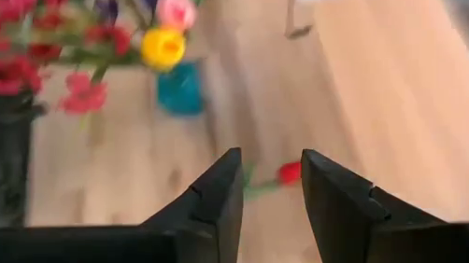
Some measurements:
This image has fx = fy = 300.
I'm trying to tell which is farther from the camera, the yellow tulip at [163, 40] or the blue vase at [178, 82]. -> the blue vase
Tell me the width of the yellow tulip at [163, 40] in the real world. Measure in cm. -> 3 cm
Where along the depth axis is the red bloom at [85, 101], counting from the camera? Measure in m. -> 0.23 m
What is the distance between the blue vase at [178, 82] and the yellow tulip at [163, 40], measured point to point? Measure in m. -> 0.21 m
